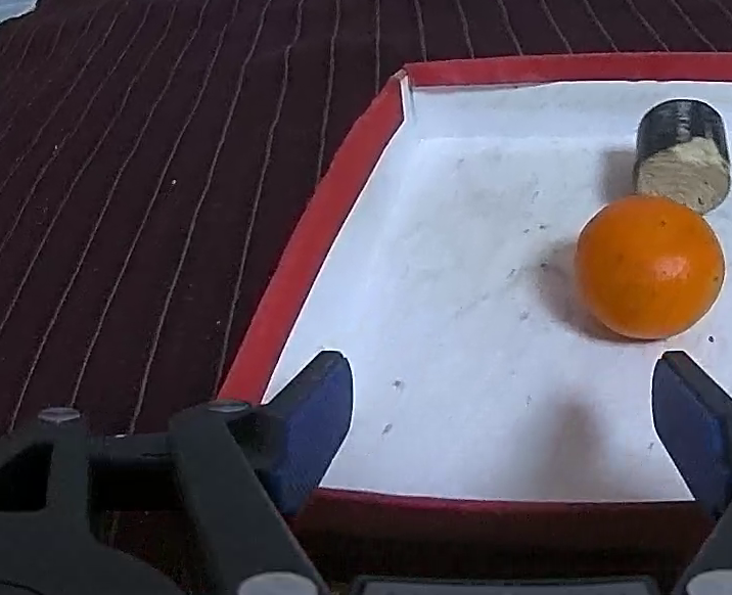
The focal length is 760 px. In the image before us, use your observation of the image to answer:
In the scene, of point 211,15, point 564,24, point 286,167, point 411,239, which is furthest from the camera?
point 211,15

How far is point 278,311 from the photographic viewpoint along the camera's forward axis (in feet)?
0.697

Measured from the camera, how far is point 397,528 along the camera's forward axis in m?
0.166

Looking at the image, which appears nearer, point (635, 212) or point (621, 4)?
point (635, 212)

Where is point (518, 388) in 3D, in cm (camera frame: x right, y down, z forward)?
(4.2, 2.6, 21.2)

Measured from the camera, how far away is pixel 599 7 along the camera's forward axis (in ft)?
1.303

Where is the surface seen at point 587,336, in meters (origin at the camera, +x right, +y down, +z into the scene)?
(0.065, 0.012, 0.221)

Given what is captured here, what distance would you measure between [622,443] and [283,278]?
10.3 centimetres

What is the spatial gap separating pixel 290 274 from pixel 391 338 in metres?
0.038

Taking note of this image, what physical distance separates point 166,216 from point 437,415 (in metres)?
0.159

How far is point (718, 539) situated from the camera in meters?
0.067

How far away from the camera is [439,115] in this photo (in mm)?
301

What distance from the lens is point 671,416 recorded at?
0.392ft

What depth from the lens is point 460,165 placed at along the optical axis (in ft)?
0.973

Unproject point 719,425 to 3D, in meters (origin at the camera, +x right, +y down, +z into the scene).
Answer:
(0.048, 0.019, 0.097)

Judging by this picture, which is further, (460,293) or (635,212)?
(460,293)

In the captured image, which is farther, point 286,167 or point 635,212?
point 286,167

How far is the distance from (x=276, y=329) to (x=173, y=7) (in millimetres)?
400

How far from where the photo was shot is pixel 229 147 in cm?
34.7

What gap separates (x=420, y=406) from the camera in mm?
215

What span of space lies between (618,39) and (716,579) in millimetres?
359

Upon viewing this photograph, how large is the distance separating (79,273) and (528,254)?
176 mm

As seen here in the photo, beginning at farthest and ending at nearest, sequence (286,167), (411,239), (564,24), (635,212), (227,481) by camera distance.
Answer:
(564,24) → (286,167) → (411,239) → (635,212) → (227,481)
